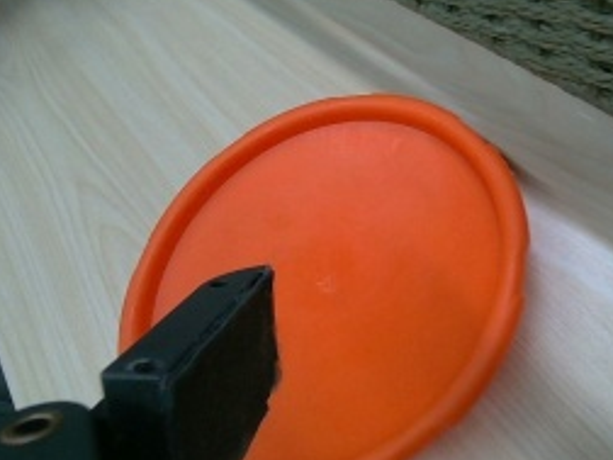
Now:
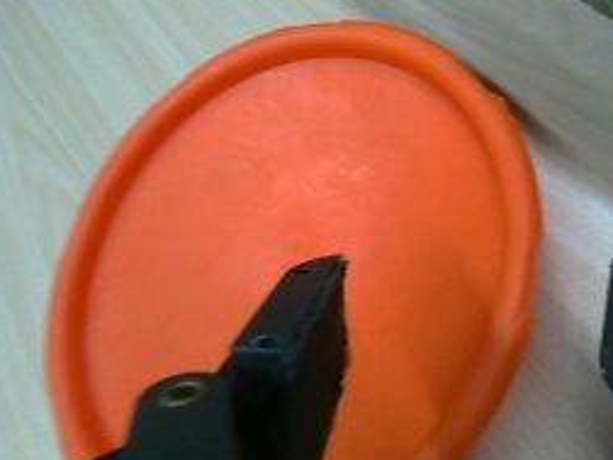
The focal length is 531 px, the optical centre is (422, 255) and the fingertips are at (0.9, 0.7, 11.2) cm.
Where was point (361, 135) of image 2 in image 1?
[384, 180]
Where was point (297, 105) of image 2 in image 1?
[333, 158]
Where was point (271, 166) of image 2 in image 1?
[309, 206]
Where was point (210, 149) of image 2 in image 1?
[259, 192]
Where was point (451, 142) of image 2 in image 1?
[458, 181]
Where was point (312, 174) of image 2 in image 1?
[343, 211]
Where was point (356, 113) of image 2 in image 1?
[381, 163]
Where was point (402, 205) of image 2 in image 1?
[417, 232]
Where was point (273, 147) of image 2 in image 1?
[311, 191]
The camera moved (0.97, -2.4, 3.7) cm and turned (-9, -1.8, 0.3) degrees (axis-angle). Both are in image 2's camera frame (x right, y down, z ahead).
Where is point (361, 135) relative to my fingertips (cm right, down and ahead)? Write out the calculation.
Same point in image 1: (384, 180)
Lens distortion: small
With the camera's turn undone = (384, 180) rotated by (9, 1.8, -0.3) degrees = (399, 93)
Shift in y = 93 - 135 = -42 px
Pixels from centre = 93 - 255 = -162 px
Depth = (focal length × move down - pixels from centre × move ahead) / shift = (531 × (-2.4) - (-162) × 3.7) / (-42) = (-1274.4 - (-599.4)) / (-42) = -675 / (-42) = 16.1 cm
Right of the camera = (x - centre x) × depth / focal length = (361 - 422) × 16.1 / 531 = -1.8 cm
Down from the camera = (y - centre y) × depth / focal length = (135 - 255) × 16.1 / 531 = -3.6 cm
Offset = (right, down, depth) - fingertips = (-1.8, -3.6, 16.1) - (0.9, 0.7, 11.2) = (-2.7, -4.3, 4.9) cm
Between the fingers? no
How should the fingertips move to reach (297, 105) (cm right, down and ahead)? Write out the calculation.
Same point in image 1: (333, 158)
Lens distortion: small
With the camera's turn undone = (333, 158) rotated by (9, 1.8, -0.3) degrees = (346, 70)
Shift in x = 346 - 297 = 49 px
Pixels from centre = 346 - 422 = -76 px
Depth = (focal length × move right - pixels from centre × move ahead) / shift = (531 × 0.97 - (-76) × 3.7) / 49 = (515.07 - (-281.2)) / 49 = 796.27 / 49 = 16.3 cm
Right of the camera = (x - centre x) × depth / focal length = (297 - 422) × 16.3 / 531 = -3.8 cm
Down from the camera = (y - centre y) × depth / focal length = (105 - 255) × 16.3 / 531 = -4.6 cm
Offset = (right, down, depth) - fingertips = (-3.8, -4.6, 16.3) - (0.9, 0.7, 11.2) = (-4.7, -5.3, 5.1) cm
Between the fingers? no
